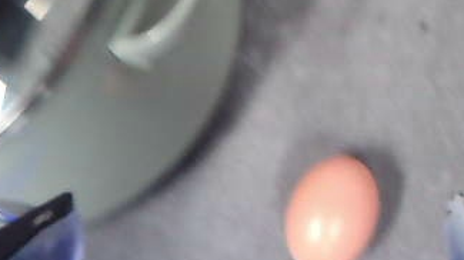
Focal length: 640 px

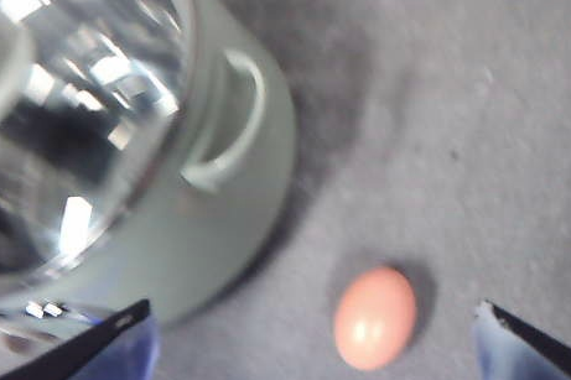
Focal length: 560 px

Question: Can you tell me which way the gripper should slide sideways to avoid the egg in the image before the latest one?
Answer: Left.

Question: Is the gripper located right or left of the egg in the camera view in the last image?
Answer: Left.

